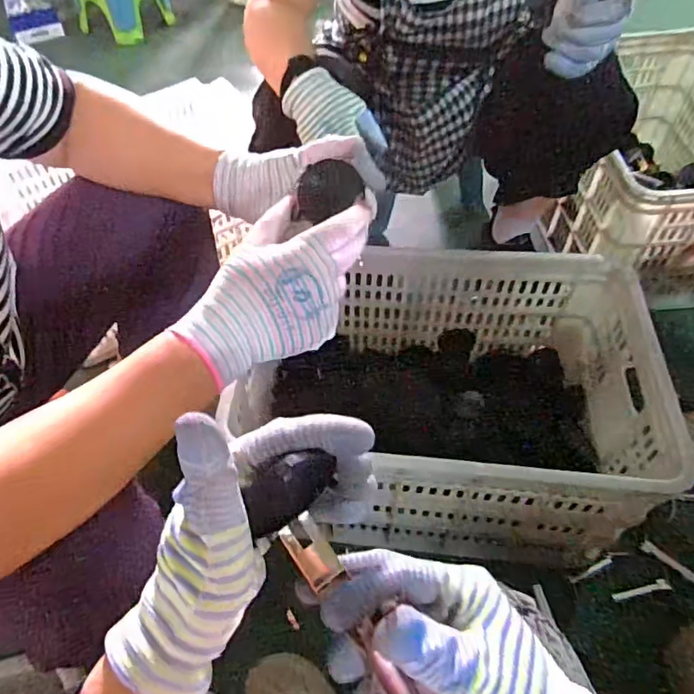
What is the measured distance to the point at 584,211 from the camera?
1.099 meters

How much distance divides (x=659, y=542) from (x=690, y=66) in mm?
1094

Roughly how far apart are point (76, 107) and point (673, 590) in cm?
98.5

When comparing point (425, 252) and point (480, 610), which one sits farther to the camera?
point (425, 252)

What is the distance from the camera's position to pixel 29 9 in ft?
6.698

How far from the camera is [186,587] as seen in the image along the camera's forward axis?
0.236 m

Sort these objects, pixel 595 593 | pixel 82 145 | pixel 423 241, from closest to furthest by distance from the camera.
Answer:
pixel 82 145
pixel 595 593
pixel 423 241

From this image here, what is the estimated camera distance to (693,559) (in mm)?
852

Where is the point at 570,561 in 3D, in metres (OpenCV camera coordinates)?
(0.321, 0.315, 0.838)

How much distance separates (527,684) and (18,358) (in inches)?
23.00

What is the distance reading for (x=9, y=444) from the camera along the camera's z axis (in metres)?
0.352

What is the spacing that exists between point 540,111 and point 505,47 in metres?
0.120

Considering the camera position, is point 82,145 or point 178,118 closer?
point 82,145

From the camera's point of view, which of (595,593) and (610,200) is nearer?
(595,593)

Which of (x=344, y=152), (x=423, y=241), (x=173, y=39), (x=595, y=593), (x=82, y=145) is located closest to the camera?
(x=344, y=152)

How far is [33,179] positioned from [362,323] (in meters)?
0.736

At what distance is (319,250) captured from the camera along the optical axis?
1.383 ft

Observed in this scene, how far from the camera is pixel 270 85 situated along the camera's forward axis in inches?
31.05

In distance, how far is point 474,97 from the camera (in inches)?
37.09

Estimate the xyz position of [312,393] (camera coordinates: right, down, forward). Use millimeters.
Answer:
(-70, 85, 998)

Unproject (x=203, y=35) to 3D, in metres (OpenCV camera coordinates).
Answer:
(-0.526, -1.114, 1.945)

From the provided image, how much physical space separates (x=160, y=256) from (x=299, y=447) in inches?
19.52

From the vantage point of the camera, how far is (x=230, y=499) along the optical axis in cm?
23.9
